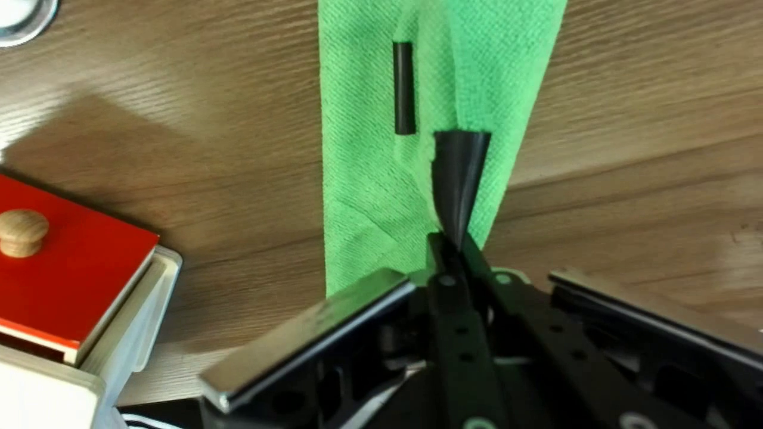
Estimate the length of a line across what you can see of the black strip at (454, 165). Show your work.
Actual span ≈ 3.4 cm
Edge pixels: (441, 224), (463, 130)
Span in the image = √((463 − 441)² + (224 − 130)²) = 97 px
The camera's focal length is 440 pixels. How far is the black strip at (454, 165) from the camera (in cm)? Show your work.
Distance = focal length × actual span / span in the image = 440 × 3.4 / 97 = 15.4 cm
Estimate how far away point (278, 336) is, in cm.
10.2
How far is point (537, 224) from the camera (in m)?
0.282
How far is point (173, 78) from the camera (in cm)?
24.6
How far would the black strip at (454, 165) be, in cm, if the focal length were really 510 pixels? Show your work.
Distance = focal length × actual span / span in the image = 510 × 3.4 / 97 = 17.9 cm
